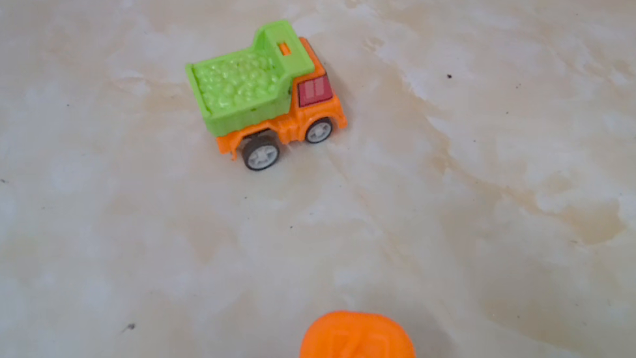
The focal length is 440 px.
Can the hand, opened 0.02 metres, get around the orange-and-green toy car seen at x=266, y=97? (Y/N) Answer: N
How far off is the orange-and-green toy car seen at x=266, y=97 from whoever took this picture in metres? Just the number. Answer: 0.138
